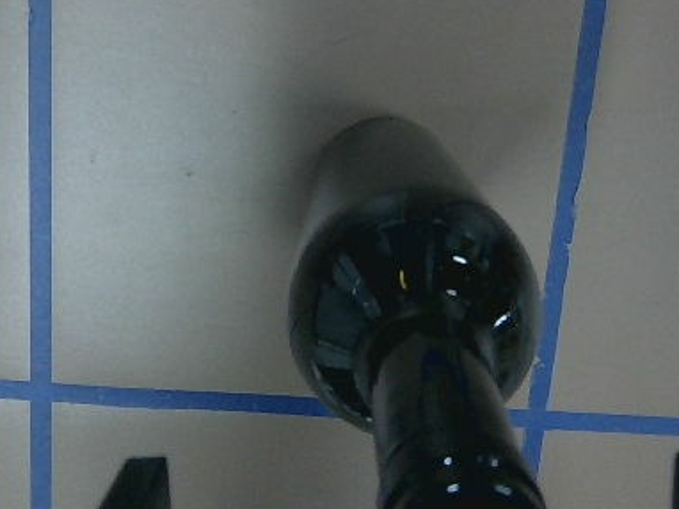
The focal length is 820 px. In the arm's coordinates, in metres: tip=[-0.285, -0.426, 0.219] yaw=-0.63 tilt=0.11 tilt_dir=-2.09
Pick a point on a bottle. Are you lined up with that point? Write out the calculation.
Bottle: pixel (415, 303)
Going straight down, the gripper lands at: (415, 472)
Gap right in the image: about 0.004 m
Gap up in the image: about 0.017 m
Image right, in the arm's axes = (cos(yaw), sin(yaw)) = (cos(-0.63), sin(-0.63)) = (0.808, -0.589)
Image up, in the arm's axes = (-sin(yaw), cos(yaw)) = (0.589, 0.808)
Move = gap right * image right + gap up * image up = 0.004 * (0.808, -0.589) + 0.017 * (0.589, 0.808) = (0.013, 0.011) m
Target = tip + move = (-0.285, -0.426) + (0.013, 0.011) = (-0.272, -0.415) m
Length of the move = sqrt(0.013^2 + 0.011^2) = 0.017 m
Lined up (within 0.02 m)? 0.017 < 0.02, so yes
